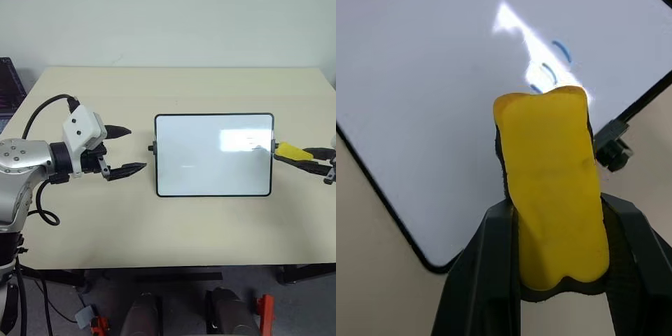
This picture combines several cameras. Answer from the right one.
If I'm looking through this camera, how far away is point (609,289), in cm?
7.8
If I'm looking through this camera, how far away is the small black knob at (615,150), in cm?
16.2
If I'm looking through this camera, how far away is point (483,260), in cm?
6.6
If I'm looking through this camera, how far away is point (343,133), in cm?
20.9
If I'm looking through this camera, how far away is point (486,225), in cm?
7.7
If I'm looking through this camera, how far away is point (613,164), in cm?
16.3
